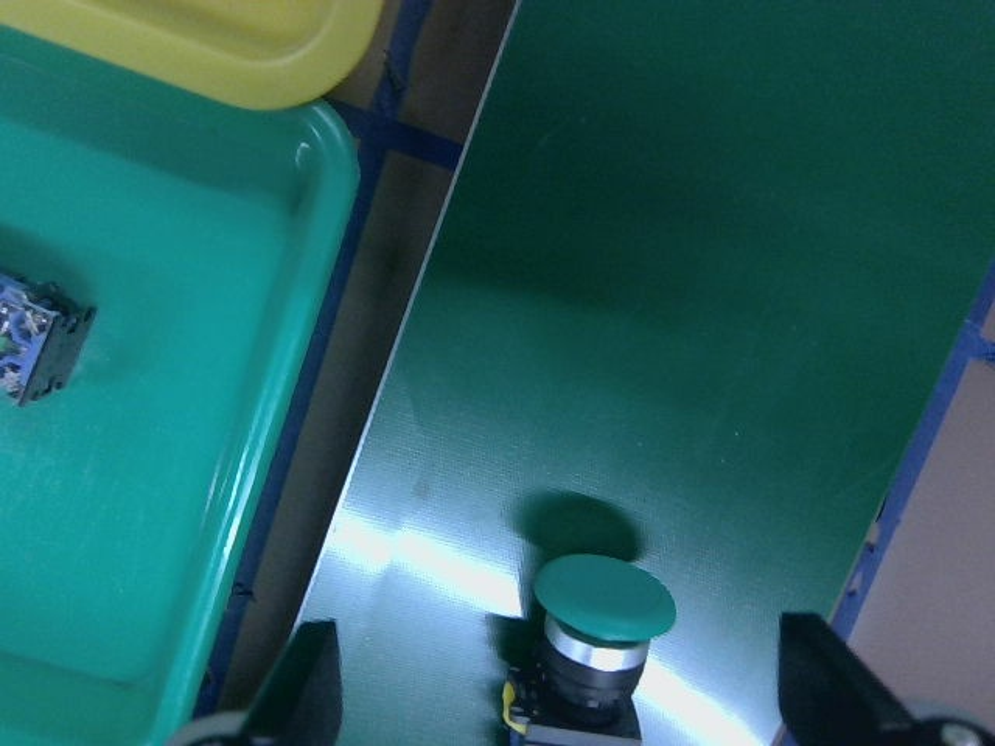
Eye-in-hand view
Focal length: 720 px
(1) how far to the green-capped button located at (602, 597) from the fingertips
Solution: Around 41 mm.
